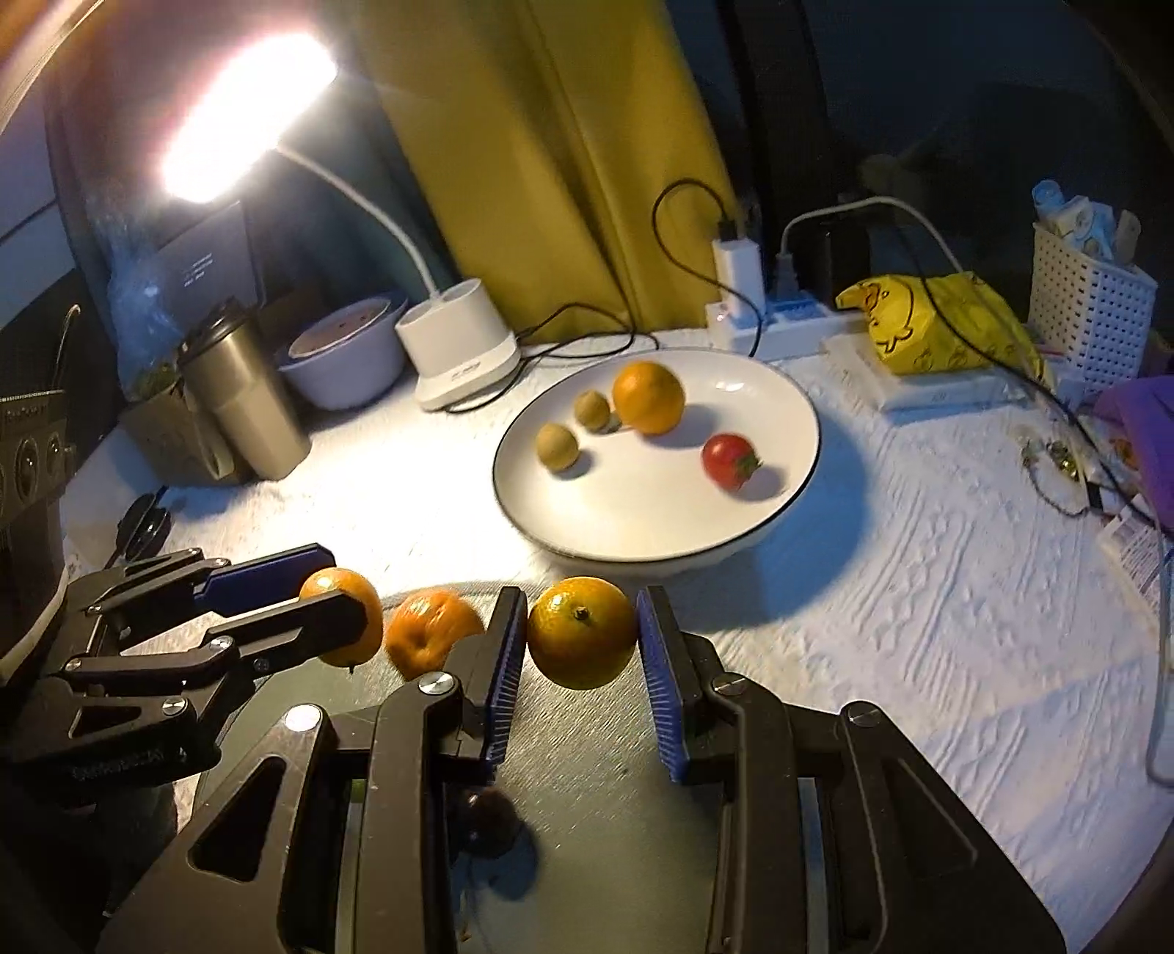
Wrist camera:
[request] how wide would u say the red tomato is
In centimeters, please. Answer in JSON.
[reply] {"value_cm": 3}
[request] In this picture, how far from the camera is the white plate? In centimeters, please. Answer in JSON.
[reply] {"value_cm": 24}
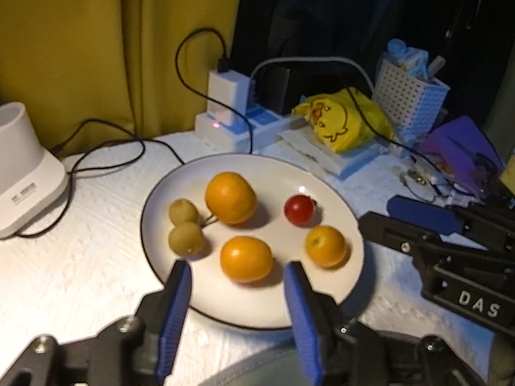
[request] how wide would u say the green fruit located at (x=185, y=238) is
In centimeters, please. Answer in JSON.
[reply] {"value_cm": 3}
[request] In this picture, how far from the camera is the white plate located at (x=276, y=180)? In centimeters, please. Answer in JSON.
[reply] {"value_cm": 29}
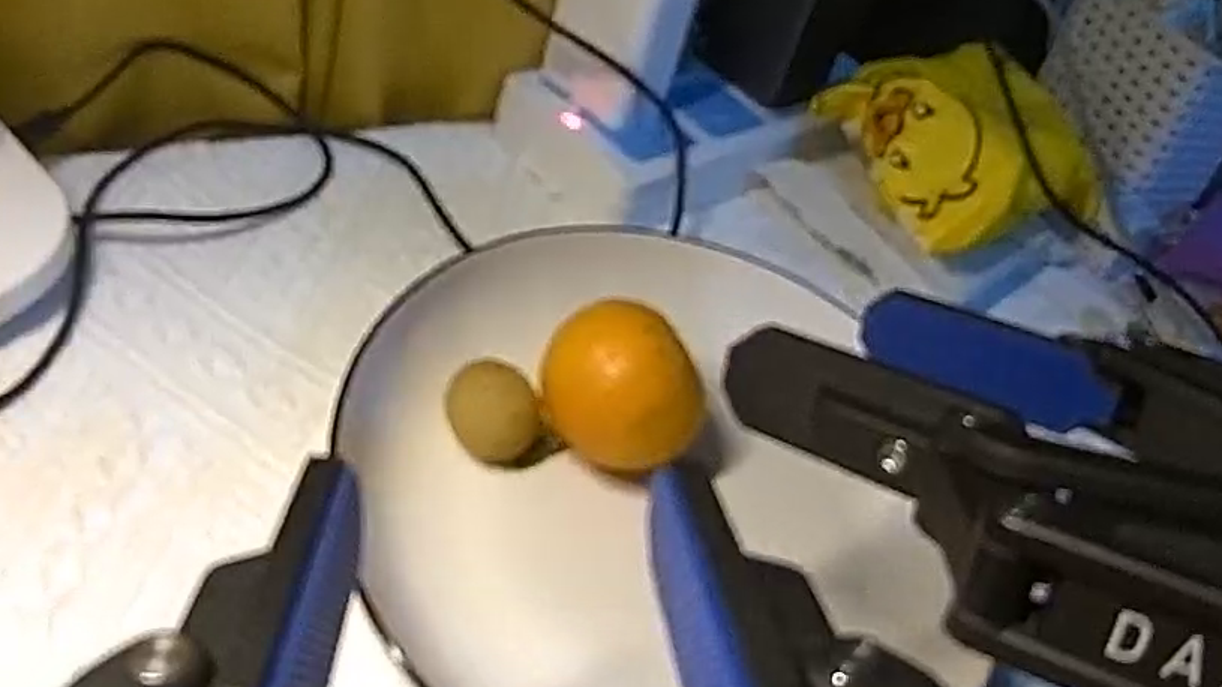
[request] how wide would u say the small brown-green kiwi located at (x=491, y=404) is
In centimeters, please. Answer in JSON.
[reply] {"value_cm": 2}
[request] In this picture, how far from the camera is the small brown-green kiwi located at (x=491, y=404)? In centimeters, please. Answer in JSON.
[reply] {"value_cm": 22}
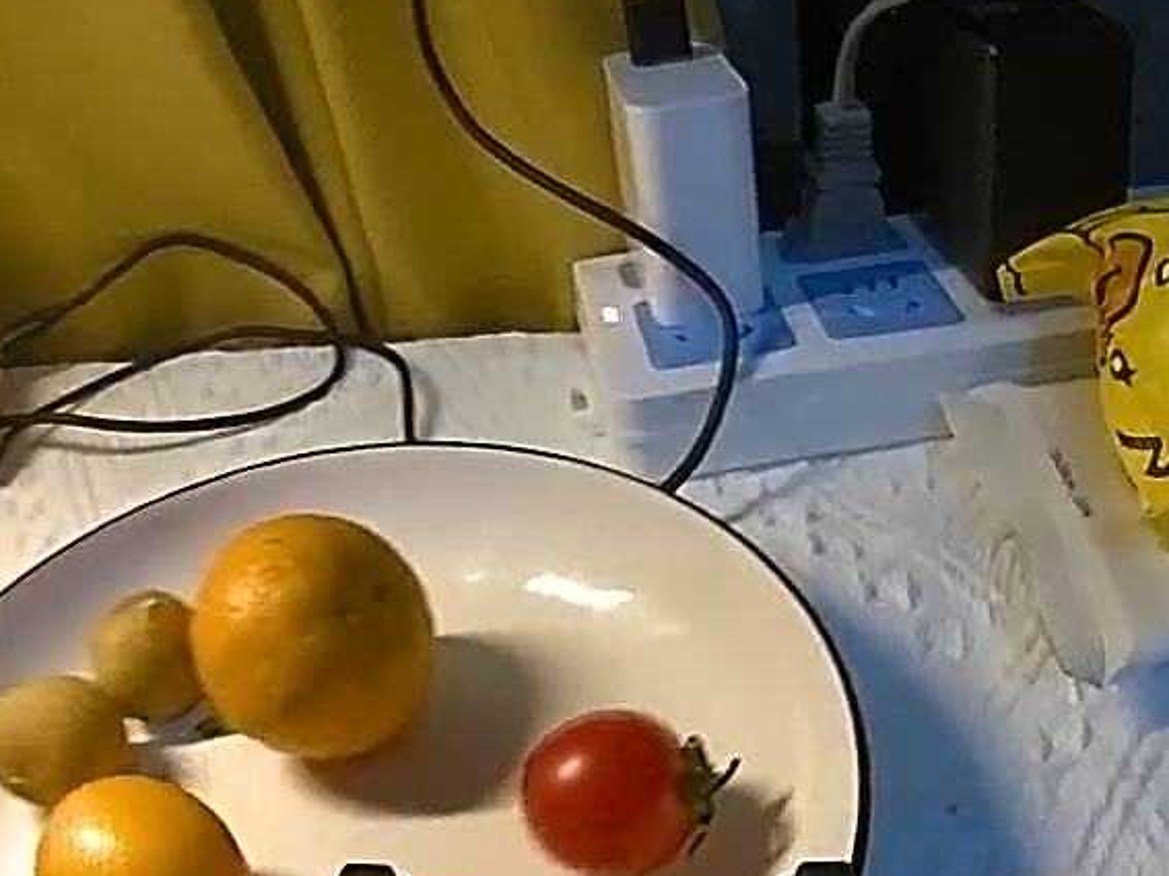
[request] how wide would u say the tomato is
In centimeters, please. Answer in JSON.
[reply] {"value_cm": 3}
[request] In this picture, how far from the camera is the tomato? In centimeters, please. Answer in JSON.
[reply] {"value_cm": 19}
